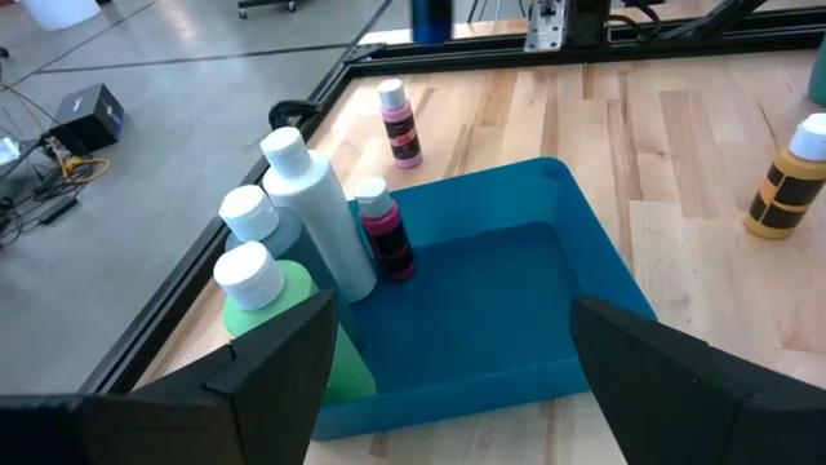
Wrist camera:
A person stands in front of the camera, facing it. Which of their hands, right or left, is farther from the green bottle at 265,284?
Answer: left
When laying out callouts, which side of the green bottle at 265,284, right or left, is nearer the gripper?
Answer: right
